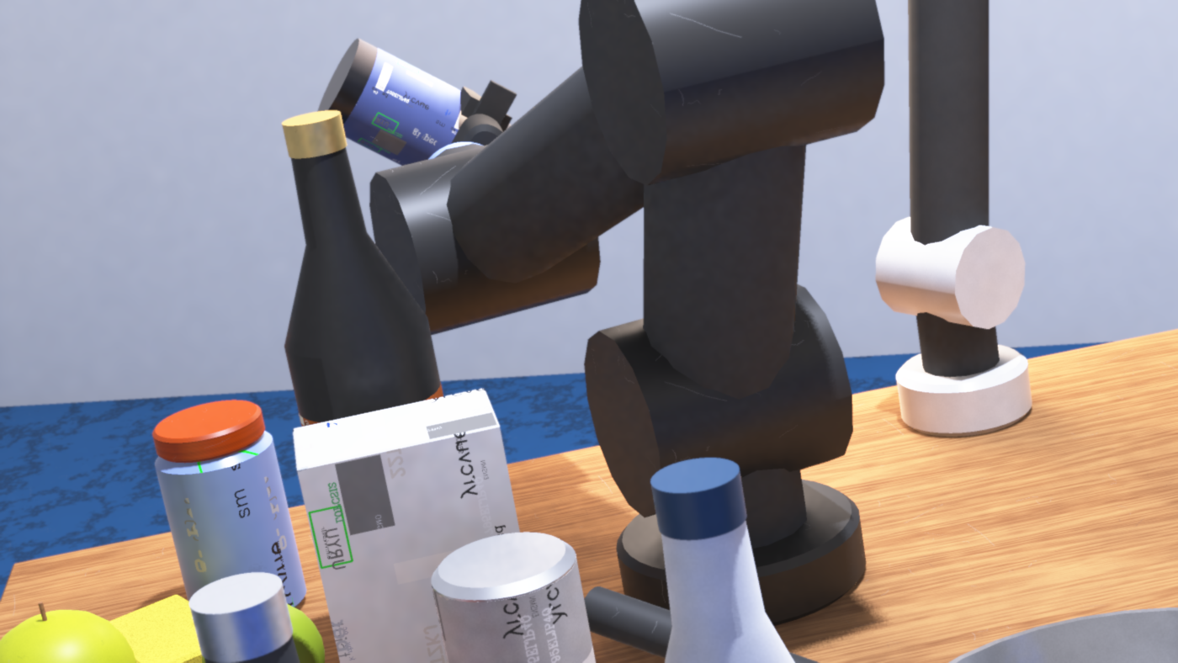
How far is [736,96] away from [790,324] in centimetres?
17.0

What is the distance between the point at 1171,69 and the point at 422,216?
101.51 inches

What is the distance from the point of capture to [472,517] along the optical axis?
1000mm

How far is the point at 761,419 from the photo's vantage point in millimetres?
1091

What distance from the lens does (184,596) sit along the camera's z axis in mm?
1283

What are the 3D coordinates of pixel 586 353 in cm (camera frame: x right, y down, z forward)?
(-0.1, 1.2, 114.6)

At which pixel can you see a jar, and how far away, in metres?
(225, 496), 1.187 metres

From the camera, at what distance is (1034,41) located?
3591 mm

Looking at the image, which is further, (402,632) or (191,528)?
(191,528)

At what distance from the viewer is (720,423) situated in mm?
1084

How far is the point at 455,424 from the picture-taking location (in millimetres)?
1002

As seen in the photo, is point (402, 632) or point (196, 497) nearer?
point (402, 632)

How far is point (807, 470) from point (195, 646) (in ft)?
1.311

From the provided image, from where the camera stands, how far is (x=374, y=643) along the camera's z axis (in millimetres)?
1009

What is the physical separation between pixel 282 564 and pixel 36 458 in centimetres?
304.2

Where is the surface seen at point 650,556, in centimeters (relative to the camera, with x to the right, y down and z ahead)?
(3.3, 12.2, 113.5)

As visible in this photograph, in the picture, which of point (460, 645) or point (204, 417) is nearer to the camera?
point (460, 645)

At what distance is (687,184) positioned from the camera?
3.306 ft
